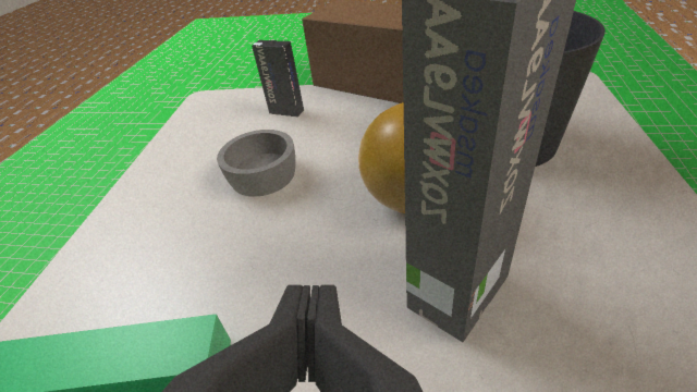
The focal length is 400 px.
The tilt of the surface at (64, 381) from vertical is 90 degrees.
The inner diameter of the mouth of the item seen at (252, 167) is 45 millimetres.
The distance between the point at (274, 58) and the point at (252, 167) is 97 millimetres.
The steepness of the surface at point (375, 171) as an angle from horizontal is 75 degrees.
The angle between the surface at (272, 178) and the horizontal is 83 degrees.
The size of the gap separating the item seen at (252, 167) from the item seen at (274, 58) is 57 millimetres.
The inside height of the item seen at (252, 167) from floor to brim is 17 millimetres.
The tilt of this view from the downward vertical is 49 degrees.
